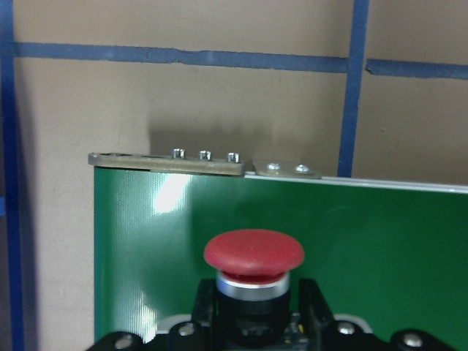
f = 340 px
In the gripper's frame, the red-capped black-bodied push-button switch at (254,253) sits relative to its pointing line, up or down, at 1 inch up.
